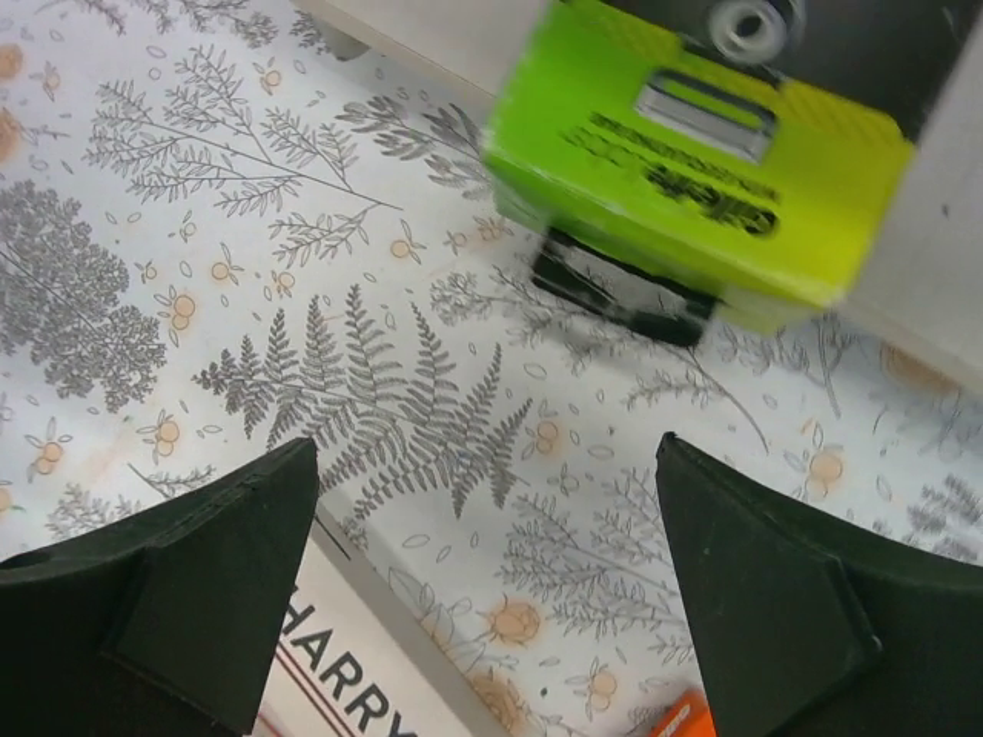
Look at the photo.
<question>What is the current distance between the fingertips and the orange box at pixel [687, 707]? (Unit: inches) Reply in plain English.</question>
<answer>Straight-line range from the fingertips to the orange box at pixel [687, 707]: 6.5 inches.</answer>
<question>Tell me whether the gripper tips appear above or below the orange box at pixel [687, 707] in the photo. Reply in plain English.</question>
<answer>The gripper tips appear above the orange box at pixel [687, 707] in the photo.</answer>
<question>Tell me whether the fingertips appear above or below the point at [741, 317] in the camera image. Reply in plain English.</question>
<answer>In the camera image, the fingertips are below the point at [741, 317].</answer>
